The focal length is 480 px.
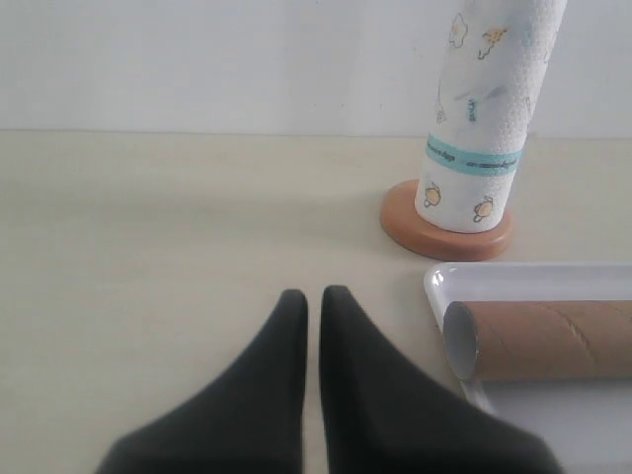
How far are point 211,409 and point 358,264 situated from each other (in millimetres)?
380

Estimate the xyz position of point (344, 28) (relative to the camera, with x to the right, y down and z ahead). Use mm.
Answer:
(37, -232, 607)

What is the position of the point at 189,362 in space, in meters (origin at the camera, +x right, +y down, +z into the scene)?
(-0.086, 0.102, 0.337)

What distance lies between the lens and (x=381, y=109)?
0.669 meters

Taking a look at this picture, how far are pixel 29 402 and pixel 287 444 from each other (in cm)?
32.1

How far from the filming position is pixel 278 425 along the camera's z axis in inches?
2.33

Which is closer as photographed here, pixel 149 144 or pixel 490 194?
pixel 490 194

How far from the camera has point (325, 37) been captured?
0.611 m

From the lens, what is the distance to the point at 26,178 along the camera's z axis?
55.2 centimetres

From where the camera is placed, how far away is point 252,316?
1.238 ft

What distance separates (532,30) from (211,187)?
355 mm

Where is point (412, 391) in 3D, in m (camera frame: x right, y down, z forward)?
(0.014, 0.026, 0.071)

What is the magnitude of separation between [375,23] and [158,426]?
61.4cm

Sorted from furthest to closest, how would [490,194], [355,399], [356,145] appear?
[356,145]
[490,194]
[355,399]

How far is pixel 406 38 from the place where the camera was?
24.29 inches

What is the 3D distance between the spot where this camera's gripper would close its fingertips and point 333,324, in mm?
26

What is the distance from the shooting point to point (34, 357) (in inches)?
13.24

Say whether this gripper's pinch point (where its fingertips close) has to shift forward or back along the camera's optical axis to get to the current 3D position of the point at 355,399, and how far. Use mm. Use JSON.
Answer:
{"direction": "back", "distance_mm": 51}

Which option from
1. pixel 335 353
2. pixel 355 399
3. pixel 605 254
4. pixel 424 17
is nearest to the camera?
pixel 355 399

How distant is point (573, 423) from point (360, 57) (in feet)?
1.554

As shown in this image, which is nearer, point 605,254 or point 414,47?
point 605,254

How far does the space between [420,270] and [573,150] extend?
15.05 inches

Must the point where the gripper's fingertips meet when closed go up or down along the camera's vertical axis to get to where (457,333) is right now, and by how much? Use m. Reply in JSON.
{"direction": "down", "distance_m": 0.046}

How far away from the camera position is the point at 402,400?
68mm

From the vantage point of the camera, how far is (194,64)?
62.2 centimetres

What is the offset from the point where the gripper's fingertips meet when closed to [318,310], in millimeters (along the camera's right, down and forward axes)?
(2, 44, 266)

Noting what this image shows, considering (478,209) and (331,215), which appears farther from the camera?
(331,215)
